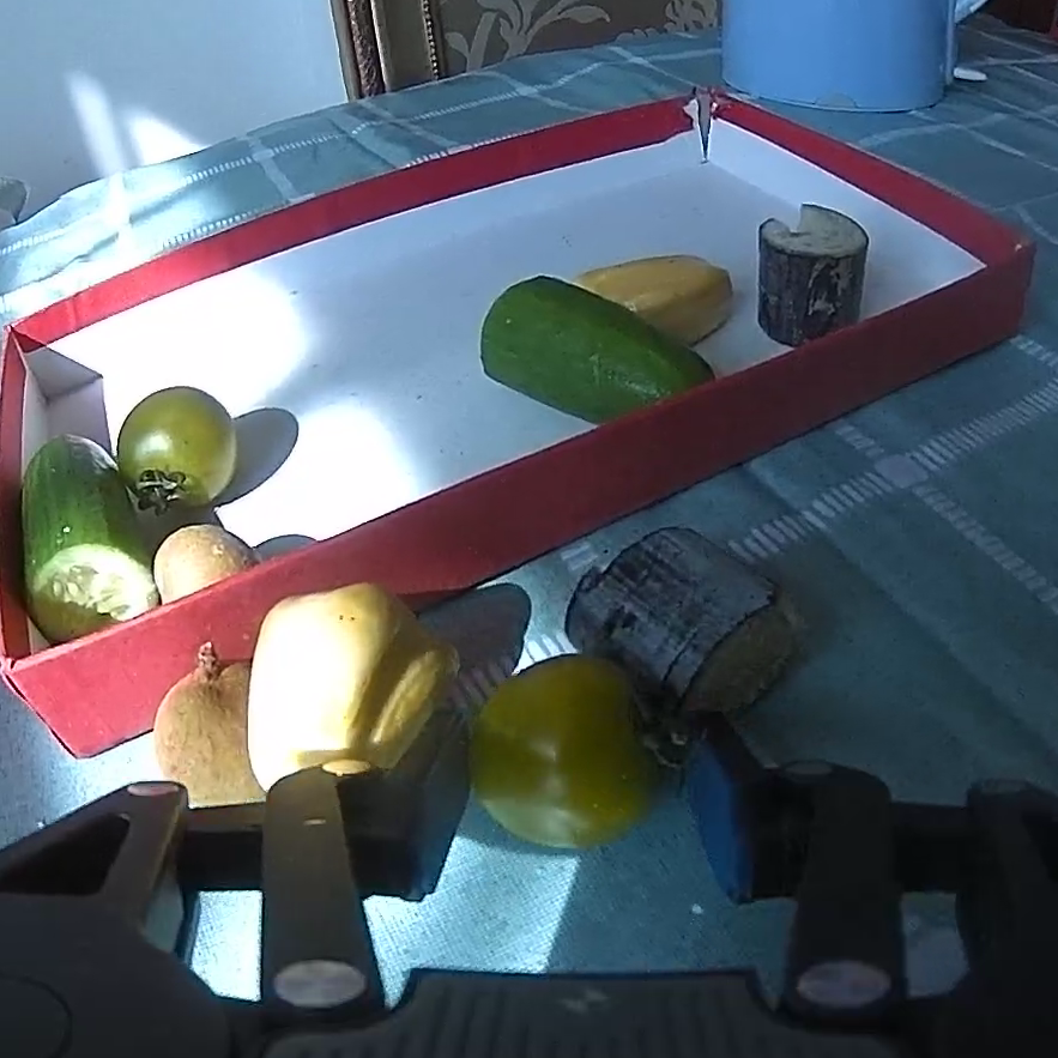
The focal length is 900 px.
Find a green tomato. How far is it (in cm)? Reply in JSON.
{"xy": [564, 771], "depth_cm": 13.3}
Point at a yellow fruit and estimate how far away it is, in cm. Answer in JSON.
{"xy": [343, 675], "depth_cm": 14.4}
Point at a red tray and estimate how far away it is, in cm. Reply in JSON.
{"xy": [612, 483], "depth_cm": 21.3}
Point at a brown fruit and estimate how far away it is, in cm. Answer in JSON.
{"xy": [205, 735], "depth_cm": 15.4}
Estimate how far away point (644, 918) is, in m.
0.147
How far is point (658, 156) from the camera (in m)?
0.380
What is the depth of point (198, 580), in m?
0.180
